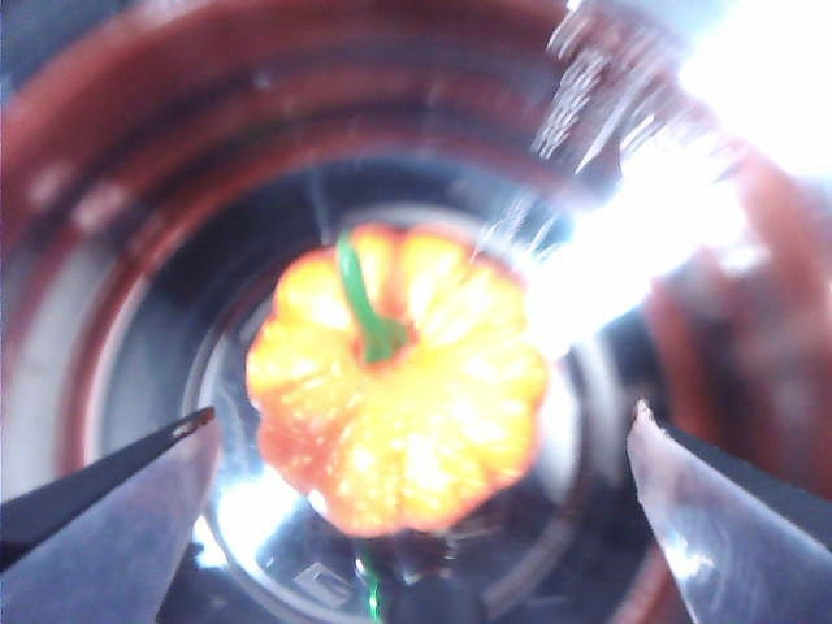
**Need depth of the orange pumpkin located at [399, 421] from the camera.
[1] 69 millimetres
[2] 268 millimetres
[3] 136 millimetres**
3

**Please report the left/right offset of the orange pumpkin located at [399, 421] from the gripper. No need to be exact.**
left: 6 millimetres

